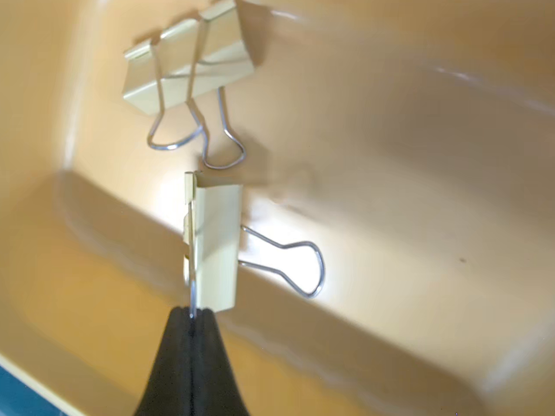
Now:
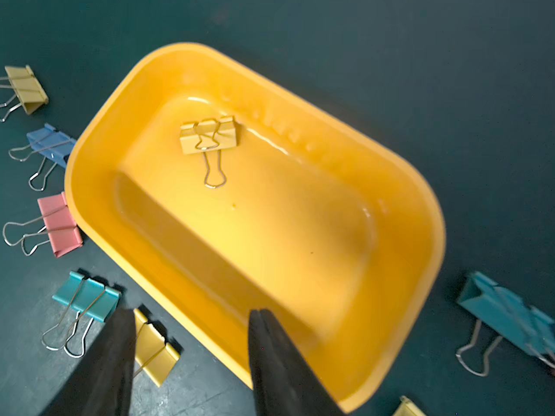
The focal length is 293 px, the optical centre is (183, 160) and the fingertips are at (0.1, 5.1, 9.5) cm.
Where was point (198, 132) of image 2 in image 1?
[159, 69]
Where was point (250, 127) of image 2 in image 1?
[284, 6]
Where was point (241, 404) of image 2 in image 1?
out of view
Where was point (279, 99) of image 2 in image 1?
out of view
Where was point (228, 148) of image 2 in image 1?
[237, 80]
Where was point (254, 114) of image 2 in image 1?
out of view
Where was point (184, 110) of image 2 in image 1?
[131, 9]
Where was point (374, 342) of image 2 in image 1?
out of view
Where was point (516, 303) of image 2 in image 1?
out of view
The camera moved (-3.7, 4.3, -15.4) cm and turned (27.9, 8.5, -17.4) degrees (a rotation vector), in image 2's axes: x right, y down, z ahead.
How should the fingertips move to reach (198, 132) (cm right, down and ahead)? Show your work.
In image 1: (159, 69)
Lens distortion: small
Corrected for the turn = (159, 69) rotated by (-27.9, -8.5, 17.4) degrees = (122, 203)
Disparity in x = 122 - 198 = -76 px
Pixels from centre = 122 - 183 = -61 px
Depth = (focal length * move right - pixels from centre * move ahead) / disparity = (293 * (-3.7) - (-61) * (-15.4)) / (-76) = (-1084.1 - 939.4) / (-76) = -2023.5 / (-76) = 26.6 cm
Right of the camera ~ 1.3 cm
Down from the camera ~ -2.4 cm
Offset = (right, down, depth) - fingertips = (1.3, -2.4, 26.6) - (0.1, 5.1, 9.5) = (1.2, -7.5, 17.1) cm
Between the fingers? no
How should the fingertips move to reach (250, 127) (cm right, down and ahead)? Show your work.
In image 1: (284, 6)
Lens distortion: small
Corrected for the turn = (284, 6) rotated by (-27.9, -8.5, 17.4) degrees = (246, 187)
Disparity in y = 187 - 127 = 60 px
Pixels from centre = 187 - 160 = 27 px
Depth = (focal length * move down - pixels from centre * move ahead) / disparity = (293 * 4.3 - 27 * (-15.4)) / 60 = (1259.9 - (-415.8)) / 60 = 1675.7 / 60 = 27.9 cm
Right of the camera ~ 6.4 cm
Down from the camera ~ -3.0 cm
Offset = (right, down, depth) - fingertips = (6.4, -3.0, 27.9) - (0.1, 5.1, 9.5) = (6.3, -8.1, 18.4) cm
Between the fingers? no
